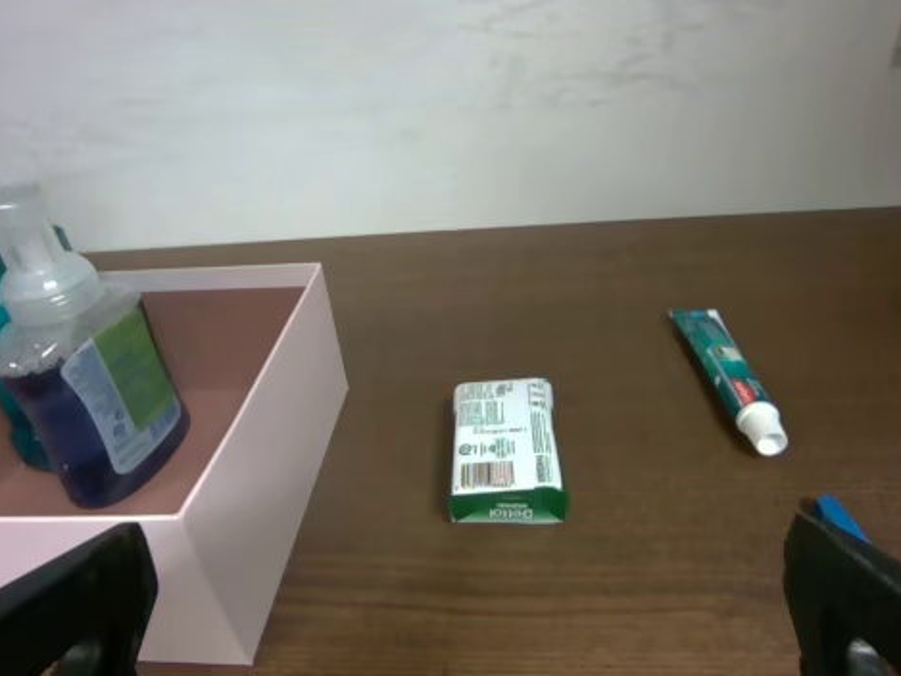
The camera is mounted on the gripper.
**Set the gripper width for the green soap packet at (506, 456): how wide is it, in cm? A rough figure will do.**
5 centimetres.

